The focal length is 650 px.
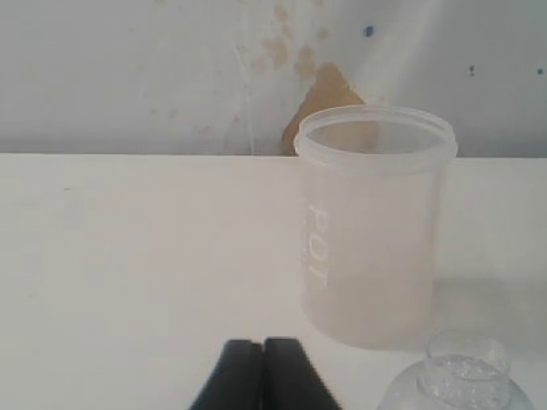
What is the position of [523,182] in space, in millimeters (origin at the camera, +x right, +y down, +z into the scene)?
(254, -23, 672)

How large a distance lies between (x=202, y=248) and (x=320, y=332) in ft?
0.48

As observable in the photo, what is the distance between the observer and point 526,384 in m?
0.41

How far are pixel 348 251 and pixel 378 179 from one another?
5.3cm

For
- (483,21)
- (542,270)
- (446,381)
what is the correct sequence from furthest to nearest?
(483,21) → (542,270) → (446,381)

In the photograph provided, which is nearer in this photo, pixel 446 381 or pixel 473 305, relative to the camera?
pixel 446 381

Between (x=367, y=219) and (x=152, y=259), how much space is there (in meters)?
0.22

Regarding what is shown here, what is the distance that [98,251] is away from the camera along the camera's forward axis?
0.55 metres

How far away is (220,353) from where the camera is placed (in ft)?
1.41

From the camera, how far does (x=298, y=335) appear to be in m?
0.45

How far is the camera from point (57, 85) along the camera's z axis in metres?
0.74

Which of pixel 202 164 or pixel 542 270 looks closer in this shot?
pixel 542 270

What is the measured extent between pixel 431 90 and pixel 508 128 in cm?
10.0

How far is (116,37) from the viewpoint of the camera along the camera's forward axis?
71.8 cm

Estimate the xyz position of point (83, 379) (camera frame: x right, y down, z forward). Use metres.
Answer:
(-0.120, 0.110, 0.408)

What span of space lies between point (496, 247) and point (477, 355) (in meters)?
0.24

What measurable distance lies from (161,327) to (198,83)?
364 mm

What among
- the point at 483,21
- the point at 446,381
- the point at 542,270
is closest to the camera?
the point at 446,381

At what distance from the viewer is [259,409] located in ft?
0.31

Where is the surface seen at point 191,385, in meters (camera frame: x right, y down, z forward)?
(-0.051, 0.112, 0.403)

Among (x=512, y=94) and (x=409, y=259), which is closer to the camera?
(x=409, y=259)

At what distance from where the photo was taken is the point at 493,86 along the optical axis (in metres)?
0.73

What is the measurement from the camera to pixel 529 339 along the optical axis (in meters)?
0.44
